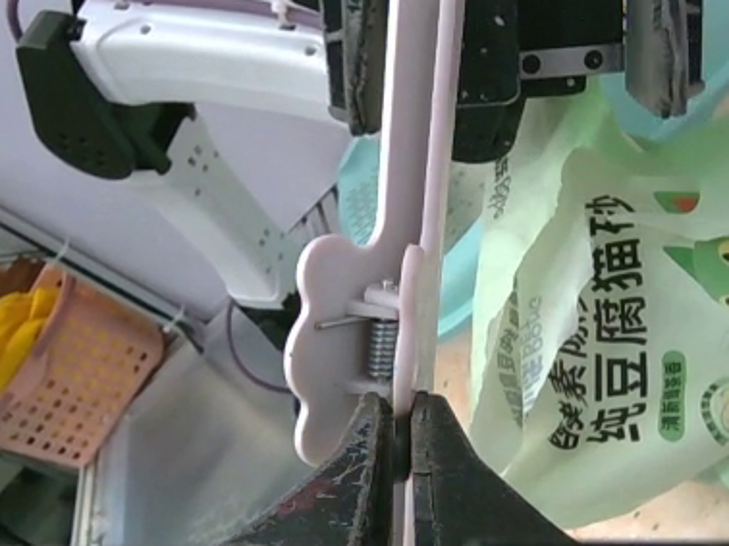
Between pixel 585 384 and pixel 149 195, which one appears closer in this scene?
pixel 585 384

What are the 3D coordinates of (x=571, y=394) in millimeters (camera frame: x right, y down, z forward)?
(100, 58, 354)

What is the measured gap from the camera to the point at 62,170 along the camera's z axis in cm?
94.6

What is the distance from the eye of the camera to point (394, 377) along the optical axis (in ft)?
0.460

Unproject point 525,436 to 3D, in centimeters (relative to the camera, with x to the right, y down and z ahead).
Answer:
(7.4, 7.5, 33.9)

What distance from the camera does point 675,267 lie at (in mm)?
372

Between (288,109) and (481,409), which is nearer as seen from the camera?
(481,409)

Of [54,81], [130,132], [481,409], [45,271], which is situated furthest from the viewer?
[45,271]

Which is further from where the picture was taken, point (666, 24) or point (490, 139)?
point (490, 139)

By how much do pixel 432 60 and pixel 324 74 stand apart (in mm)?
250

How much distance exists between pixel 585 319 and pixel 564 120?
10.1cm

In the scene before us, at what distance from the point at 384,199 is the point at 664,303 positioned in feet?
0.870

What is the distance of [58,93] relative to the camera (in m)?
0.463

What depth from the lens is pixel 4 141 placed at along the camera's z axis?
910mm

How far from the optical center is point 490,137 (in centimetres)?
35.6

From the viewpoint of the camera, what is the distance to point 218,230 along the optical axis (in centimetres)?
59.8

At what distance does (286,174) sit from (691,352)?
0.729m

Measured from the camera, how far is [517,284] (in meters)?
0.362

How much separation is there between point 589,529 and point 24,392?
0.830m

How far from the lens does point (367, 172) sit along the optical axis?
74.8 centimetres

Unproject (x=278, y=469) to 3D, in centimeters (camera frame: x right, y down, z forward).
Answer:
(-8.8, 20.4, 78.7)

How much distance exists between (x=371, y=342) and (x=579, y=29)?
14.7 cm

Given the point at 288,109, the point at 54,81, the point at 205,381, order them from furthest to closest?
the point at 205,381, the point at 54,81, the point at 288,109
